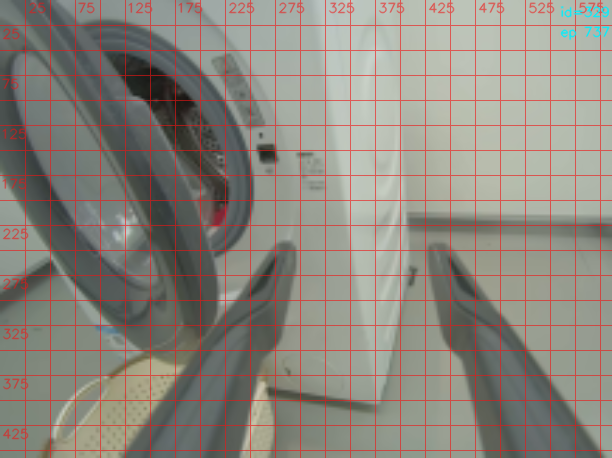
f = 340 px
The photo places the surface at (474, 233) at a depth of 105.1 centimeters.
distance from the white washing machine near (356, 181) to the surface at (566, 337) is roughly 58.5 centimeters
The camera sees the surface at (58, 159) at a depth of 54.6 centimeters.
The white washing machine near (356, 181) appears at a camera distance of 41.4 centimeters.
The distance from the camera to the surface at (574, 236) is 92.3 centimeters.
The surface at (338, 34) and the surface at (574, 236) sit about 97.7 centimeters from each other.
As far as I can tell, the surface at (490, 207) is 93.8 centimeters from the camera.
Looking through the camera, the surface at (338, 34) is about 34.7 centimeters away.
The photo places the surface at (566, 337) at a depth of 62.5 centimeters.
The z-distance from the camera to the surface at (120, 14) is 40.5 centimeters.
